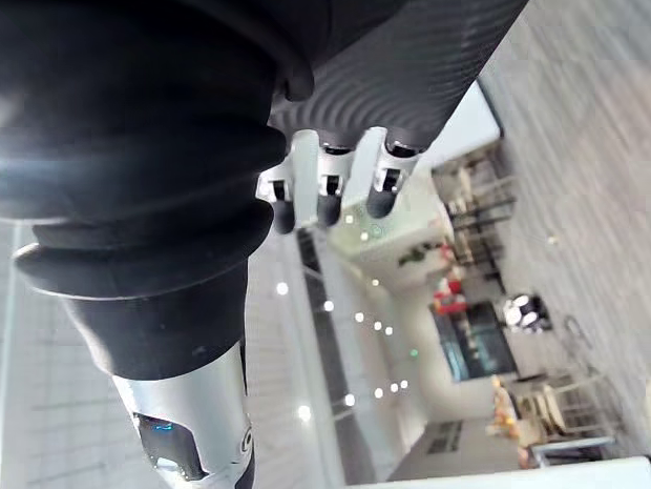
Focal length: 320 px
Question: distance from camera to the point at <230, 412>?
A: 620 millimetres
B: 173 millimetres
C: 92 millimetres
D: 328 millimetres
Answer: C: 92 millimetres

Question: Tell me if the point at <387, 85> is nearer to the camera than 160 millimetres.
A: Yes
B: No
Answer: A: Yes

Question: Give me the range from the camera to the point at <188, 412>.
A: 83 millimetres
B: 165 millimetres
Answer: A: 83 millimetres

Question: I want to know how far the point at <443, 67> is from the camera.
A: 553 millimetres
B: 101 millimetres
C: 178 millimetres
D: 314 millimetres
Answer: B: 101 millimetres

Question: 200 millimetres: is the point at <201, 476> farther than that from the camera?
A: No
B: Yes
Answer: A: No

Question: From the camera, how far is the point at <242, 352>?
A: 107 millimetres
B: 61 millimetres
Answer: A: 107 millimetres

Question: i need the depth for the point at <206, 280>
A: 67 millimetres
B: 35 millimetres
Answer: A: 67 millimetres

